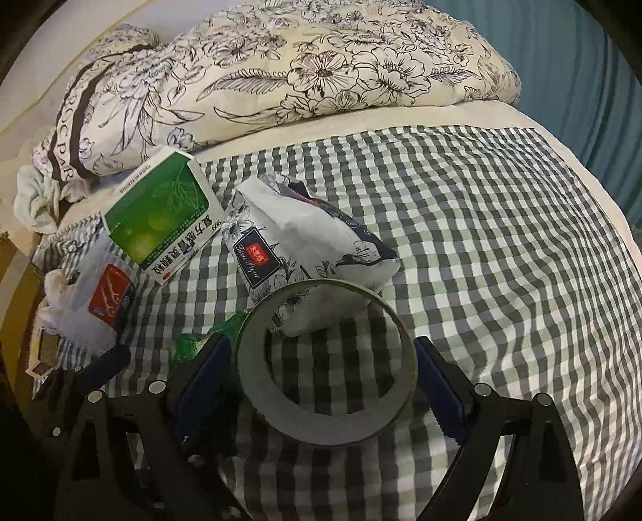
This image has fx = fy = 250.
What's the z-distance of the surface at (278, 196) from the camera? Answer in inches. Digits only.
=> 5.3
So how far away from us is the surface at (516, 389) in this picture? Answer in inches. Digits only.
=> 4.0
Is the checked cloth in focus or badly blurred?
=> In focus
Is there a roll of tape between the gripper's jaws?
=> Yes, a ring that looks like a roll of tape is between the jaws.
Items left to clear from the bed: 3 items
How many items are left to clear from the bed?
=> 3 items
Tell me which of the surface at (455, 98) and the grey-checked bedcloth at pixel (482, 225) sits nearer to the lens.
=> grey-checked bedcloth at pixel (482, 225)
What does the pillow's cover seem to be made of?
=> Printed fabric
